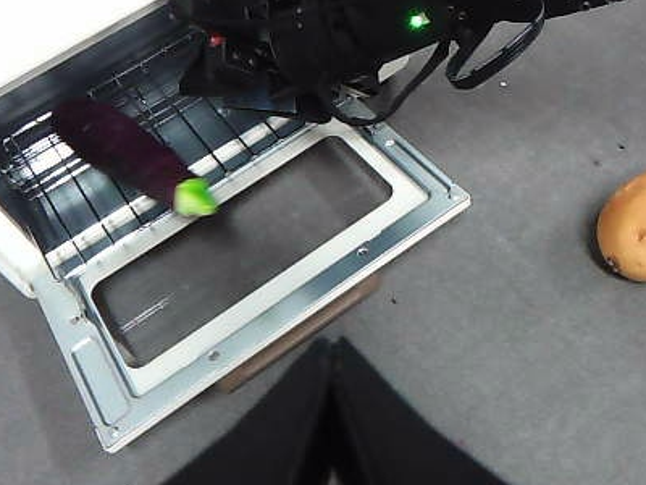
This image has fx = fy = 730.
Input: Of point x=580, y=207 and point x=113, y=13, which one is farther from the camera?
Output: Point x=580, y=207 is farther.
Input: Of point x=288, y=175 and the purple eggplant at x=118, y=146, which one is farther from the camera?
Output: Point x=288, y=175 is farther.
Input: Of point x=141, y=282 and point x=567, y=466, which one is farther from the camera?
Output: Point x=141, y=282 is farther.
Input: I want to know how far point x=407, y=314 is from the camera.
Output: About 0.520 m.
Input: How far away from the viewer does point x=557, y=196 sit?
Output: Close to 0.547 m.
